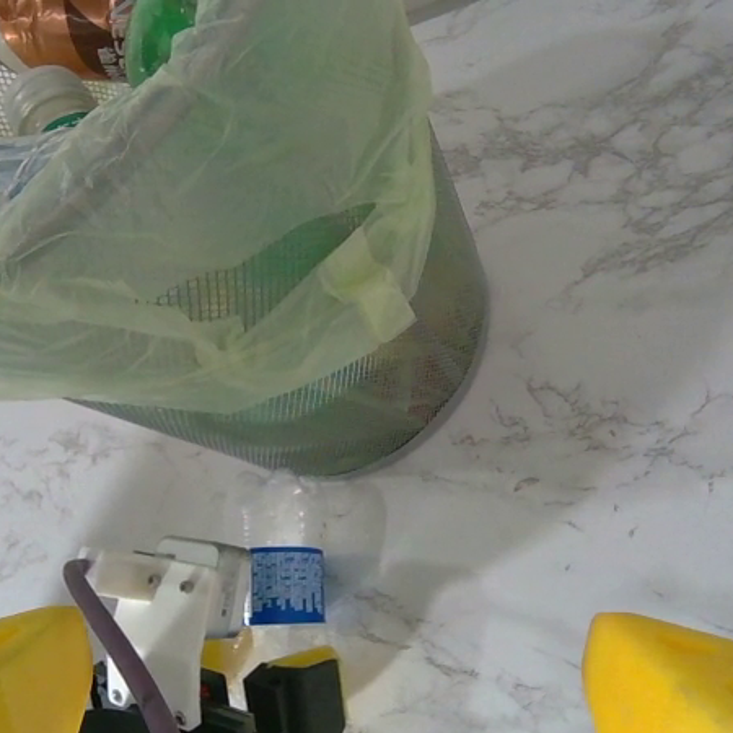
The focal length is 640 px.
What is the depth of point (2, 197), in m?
0.193
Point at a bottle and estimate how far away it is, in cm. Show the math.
Location: (46, 98)
Edge pixels: (3, 108), (87, 89)
Size in the image = sqrt((87 - 3)**2 + (108 - 89)**2) = 86 px
Physical size ~ 3.9 cm
Depth = focal length * physical size / size in the image = 640 * 3.9 / 86 = 29.0 cm
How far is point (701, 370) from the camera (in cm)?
34.0
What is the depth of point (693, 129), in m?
0.389
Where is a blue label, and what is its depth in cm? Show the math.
Location: (285, 570)
Edge pixels: (287, 548), (287, 623)
Size in the image = 623 - 548 = 75 px
Physical size ~ 3.9 cm
Depth = focal length * physical size / size in the image = 640 * 3.9 / 75 = 33.3 cm
